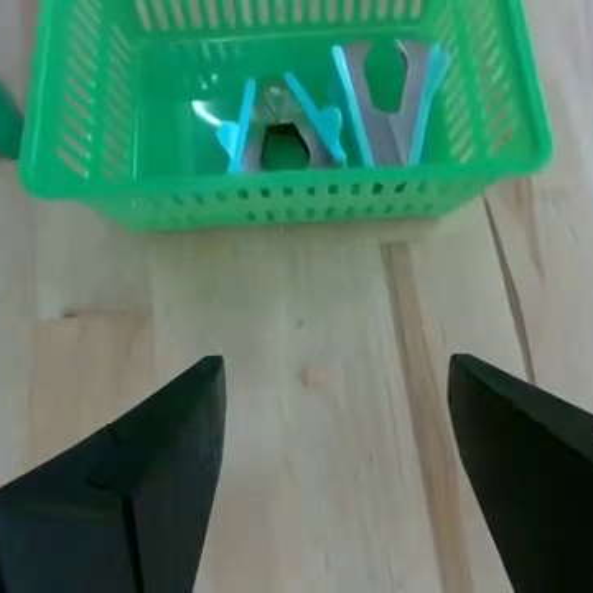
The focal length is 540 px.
[request] wrist camera vertical offset from the gripper's centerline to the green basket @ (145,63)
[reply] up: 2.7 inches
[request] I'd like the distance from the camera to the green basket.
[reply] roughly 8.9 inches
[request] What's the left-right separation from the fingertips to the green basket?
[reply] left: 3.0 inches
